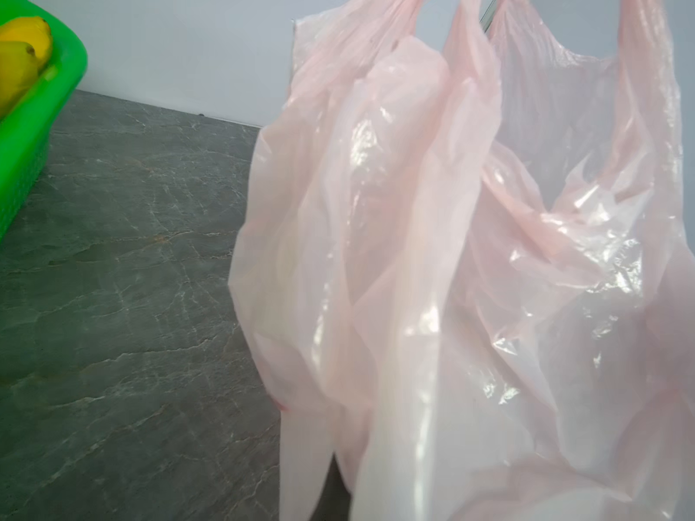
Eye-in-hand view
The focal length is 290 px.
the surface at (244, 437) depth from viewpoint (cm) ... 20
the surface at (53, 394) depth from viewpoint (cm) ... 18
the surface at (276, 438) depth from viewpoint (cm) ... 21
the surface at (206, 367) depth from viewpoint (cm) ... 22
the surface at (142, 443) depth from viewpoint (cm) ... 18
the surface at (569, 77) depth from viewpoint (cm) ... 12
